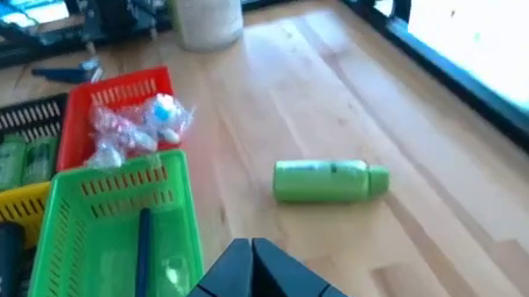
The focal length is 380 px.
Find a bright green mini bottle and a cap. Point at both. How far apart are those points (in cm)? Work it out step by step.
Bright green mini bottle: pixel (311, 181), depth ≈ 32.2 cm
Cap: pixel (379, 175), depth ≈ 31.7 cm
Gap across the image ≈ 5.6 cm
Depth gap = 32.2 - 31.7 = 0.5 cm
Total distance = √(gap across the image² + depth gap²) = √(5.6² + 0.5²) = 5.6 cm
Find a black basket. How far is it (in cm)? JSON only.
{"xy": [32, 118], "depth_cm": 43.7}
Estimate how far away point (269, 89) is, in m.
0.47
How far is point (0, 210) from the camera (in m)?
0.32
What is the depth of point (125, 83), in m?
0.44
